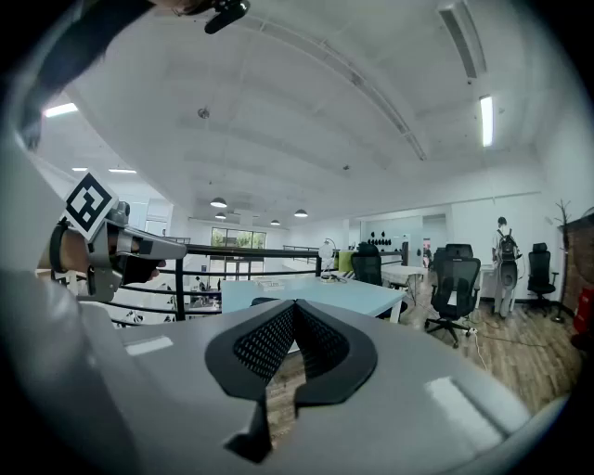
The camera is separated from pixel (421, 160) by 2.751 meters.
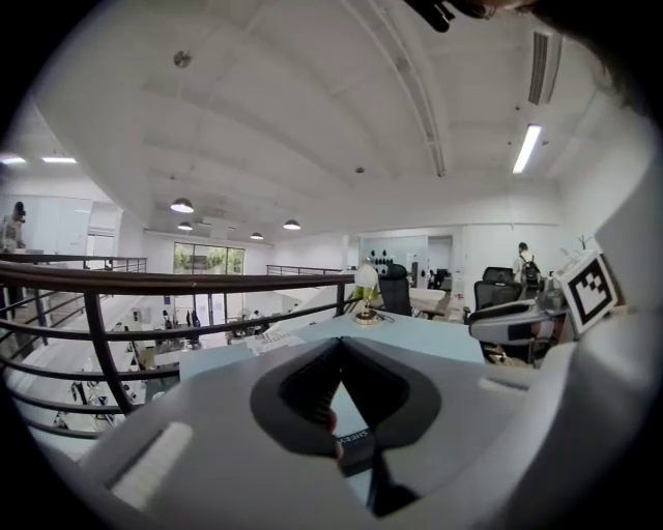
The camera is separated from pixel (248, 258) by 5.633 meters.
